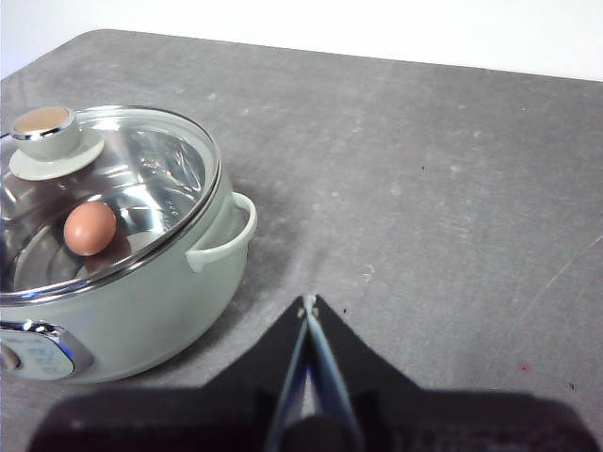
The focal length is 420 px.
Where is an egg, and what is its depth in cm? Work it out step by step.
Location: (90, 229)
Edge pixels: (72, 211), (107, 246)
Span in pixels = √((107 − 72)² + (246 − 211)²) = 49 px
Real span ≈ 4.4 cm
Depth = focal length × real span / span in pixels = 420 × 4.4 / 49 = 37.7 cm
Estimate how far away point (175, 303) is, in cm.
32.6
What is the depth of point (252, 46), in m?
0.83
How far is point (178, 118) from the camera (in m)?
0.41
